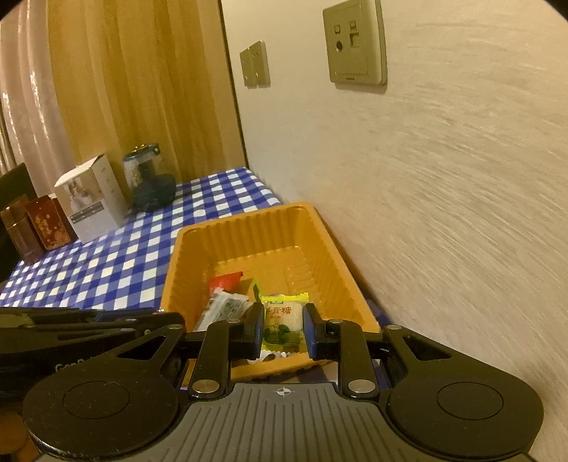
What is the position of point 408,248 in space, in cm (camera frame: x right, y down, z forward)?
(11.8, 0.2, 23.1)

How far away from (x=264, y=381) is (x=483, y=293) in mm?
219

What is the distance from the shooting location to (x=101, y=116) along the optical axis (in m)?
0.54

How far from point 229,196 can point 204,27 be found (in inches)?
19.55

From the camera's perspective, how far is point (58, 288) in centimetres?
43.4

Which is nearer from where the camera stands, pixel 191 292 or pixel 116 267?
pixel 191 292

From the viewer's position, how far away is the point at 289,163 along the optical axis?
0.46m

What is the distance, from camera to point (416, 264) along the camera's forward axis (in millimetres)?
224

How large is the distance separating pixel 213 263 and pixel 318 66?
1.082ft

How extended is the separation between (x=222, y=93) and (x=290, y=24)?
0.44 meters

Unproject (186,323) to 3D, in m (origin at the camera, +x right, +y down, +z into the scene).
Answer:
(-0.113, 0.091, 0.290)

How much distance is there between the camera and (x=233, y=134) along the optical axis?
0.73 metres

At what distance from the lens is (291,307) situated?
0.14 metres

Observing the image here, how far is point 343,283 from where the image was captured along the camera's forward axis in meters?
0.27

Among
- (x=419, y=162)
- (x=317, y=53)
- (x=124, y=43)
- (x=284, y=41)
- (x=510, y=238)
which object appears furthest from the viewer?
(x=124, y=43)

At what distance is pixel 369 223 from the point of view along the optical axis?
28.5cm

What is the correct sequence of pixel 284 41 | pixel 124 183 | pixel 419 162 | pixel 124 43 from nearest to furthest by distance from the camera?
1. pixel 419 162
2. pixel 284 41
3. pixel 124 43
4. pixel 124 183

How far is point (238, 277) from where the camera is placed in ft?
1.18

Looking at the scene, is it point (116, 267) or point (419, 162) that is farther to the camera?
point (116, 267)

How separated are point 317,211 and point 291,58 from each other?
23.7 centimetres

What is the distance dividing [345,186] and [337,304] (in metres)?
0.14

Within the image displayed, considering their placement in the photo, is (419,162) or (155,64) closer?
(419,162)

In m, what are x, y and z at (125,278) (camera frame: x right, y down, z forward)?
(-0.291, 0.061, 0.430)
